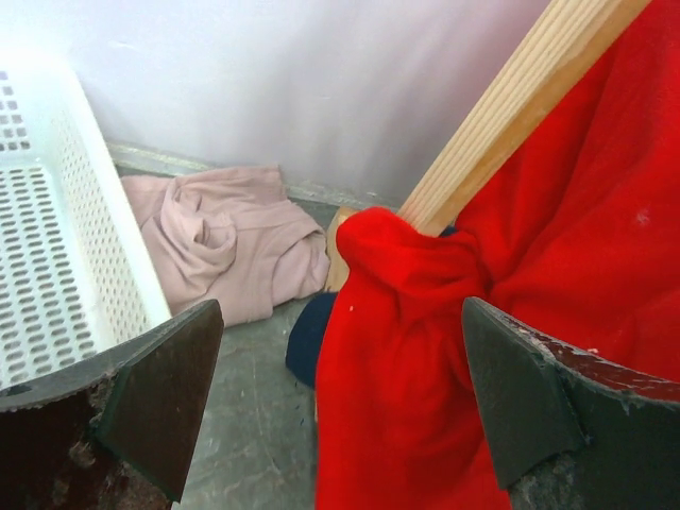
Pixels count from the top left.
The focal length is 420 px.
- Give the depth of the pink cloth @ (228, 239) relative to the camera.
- 0.409 m
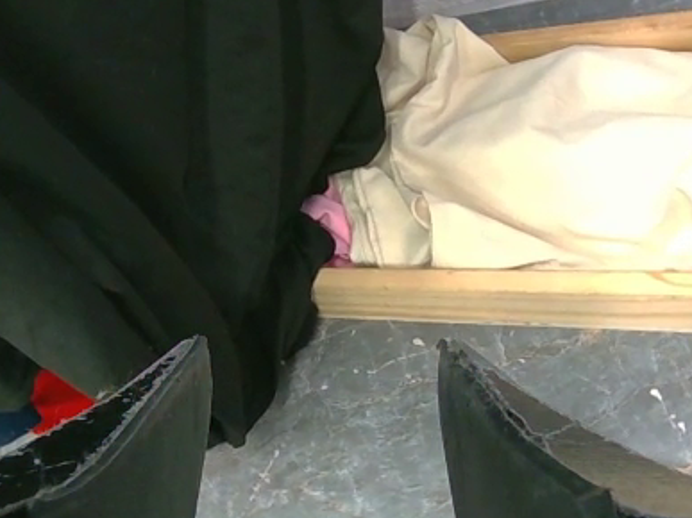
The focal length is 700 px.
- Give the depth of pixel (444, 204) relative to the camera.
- 0.474 m
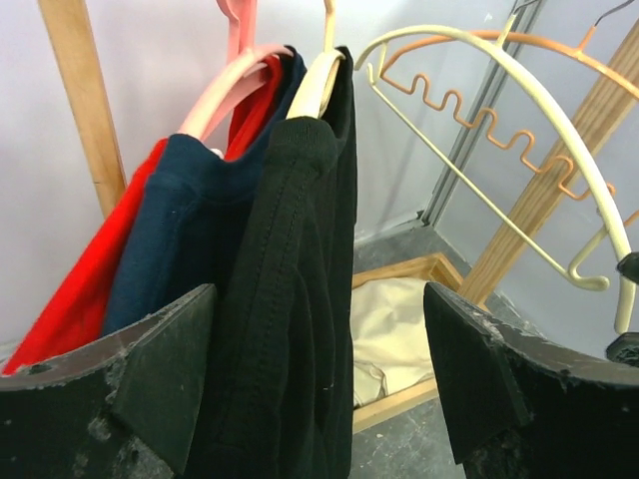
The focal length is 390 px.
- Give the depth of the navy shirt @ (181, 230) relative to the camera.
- 0.156 m
